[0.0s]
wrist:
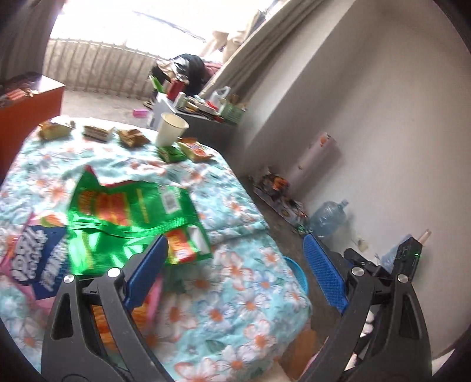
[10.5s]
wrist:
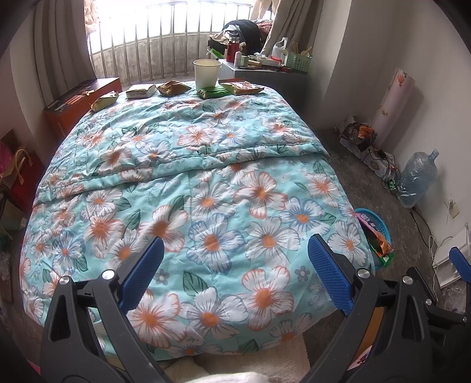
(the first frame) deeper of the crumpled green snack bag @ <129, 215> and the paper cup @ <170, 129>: The paper cup
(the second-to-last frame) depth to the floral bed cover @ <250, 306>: 25 centimeters
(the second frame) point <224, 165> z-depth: 27 centimeters
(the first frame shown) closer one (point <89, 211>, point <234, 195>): Point <89, 211>
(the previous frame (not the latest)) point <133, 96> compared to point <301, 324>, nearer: Point <301, 324>
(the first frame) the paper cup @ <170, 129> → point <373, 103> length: 177 centimeters
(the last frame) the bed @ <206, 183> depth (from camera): 25 centimeters
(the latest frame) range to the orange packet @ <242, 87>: 43 centimeters
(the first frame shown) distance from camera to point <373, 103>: 120 centimeters
